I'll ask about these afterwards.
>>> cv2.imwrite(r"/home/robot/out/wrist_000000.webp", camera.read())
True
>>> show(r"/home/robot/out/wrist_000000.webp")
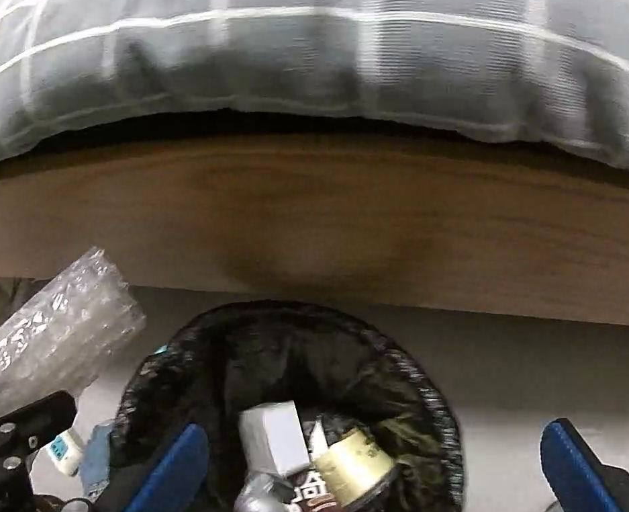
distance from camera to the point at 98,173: 214 millimetres
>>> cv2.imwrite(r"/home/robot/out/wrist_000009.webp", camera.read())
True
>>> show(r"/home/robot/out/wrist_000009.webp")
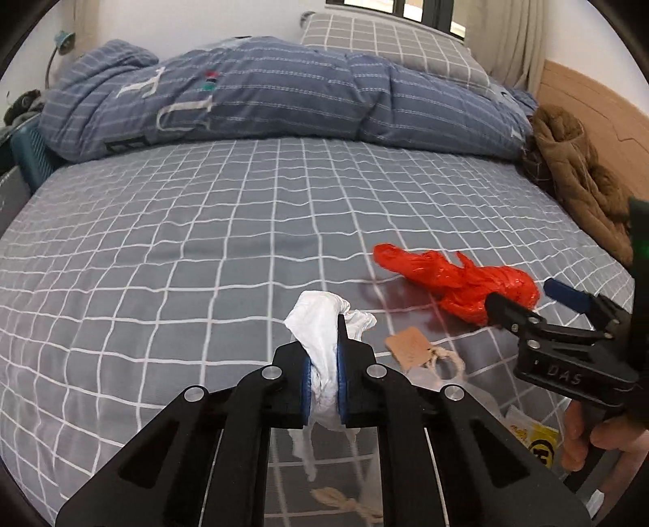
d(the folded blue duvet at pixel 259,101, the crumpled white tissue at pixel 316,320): 504 millimetres
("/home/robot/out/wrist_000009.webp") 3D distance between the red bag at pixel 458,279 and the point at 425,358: 67 millimetres
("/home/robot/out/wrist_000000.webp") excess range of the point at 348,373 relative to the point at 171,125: 158 millimetres
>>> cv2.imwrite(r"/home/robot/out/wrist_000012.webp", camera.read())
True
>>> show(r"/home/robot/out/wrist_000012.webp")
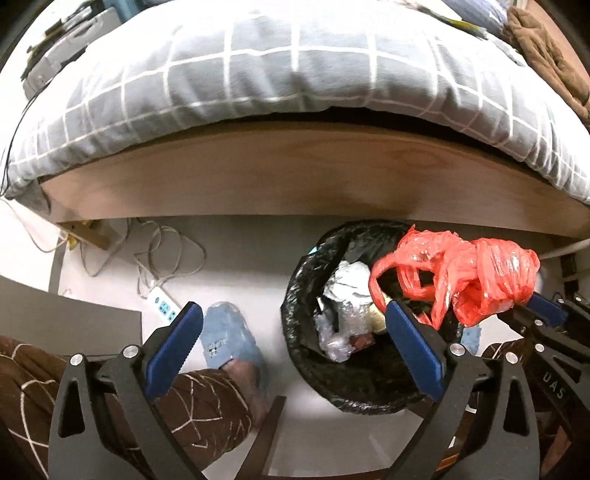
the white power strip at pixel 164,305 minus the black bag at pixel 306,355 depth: 240 millimetres
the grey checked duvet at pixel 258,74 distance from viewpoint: 117 millimetres
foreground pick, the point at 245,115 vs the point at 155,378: The point at 155,378
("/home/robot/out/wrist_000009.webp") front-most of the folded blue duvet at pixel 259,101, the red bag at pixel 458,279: The red bag
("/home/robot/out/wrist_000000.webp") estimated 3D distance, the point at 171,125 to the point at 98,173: 57 millimetres
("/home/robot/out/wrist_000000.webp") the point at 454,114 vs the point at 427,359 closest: The point at 454,114
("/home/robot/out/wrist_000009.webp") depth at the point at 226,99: 414 millimetres
